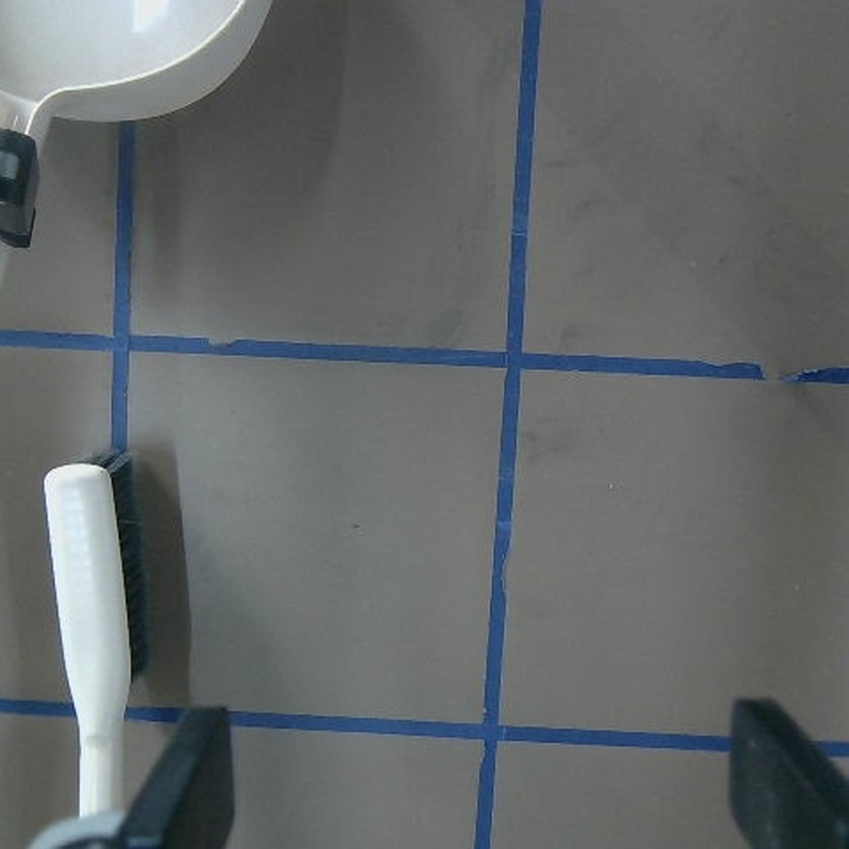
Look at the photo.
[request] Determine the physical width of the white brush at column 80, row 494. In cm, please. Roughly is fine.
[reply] 4 cm
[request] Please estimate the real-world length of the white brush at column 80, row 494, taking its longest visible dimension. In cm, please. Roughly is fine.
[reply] 20 cm
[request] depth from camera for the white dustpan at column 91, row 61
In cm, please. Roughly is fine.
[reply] 49 cm
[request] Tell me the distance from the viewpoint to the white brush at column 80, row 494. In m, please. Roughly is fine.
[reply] 0.46 m
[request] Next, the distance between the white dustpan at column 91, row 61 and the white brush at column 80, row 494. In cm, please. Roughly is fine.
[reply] 26 cm
